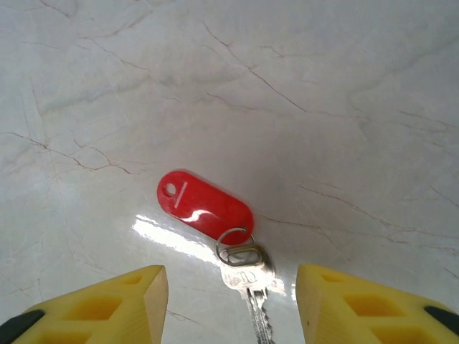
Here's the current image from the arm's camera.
From the wrist cam's point of view, where is the red oval tag @ (204, 204) relative to the gripper's aim, horizontally and vertically, in centimeters? -> left: 1.1, then up: 0.3
Would the keys @ (247, 275) remain out ahead of the end effector after it moves 4 cm forward? Return a boolean. -> False
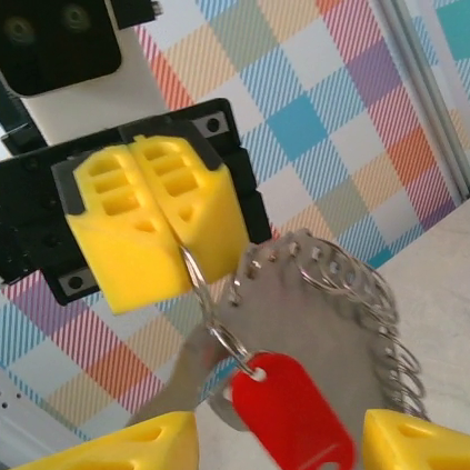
Would the key @ (293, 422) remain out ahead of the end effector after it moves 1 cm forward? Return a boolean. -> True
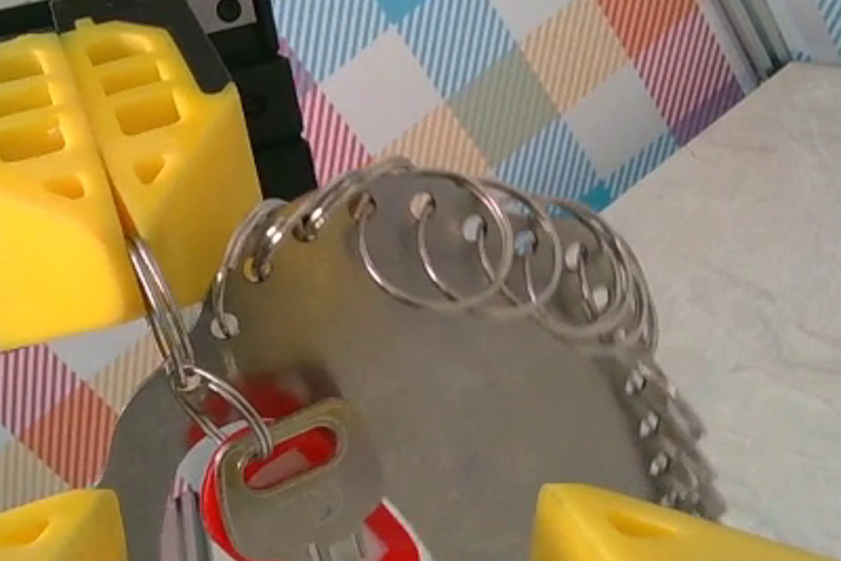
Would the key @ (291, 488) remain out ahead of the end effector after it moves 2 cm forward? Return a boolean. -> True
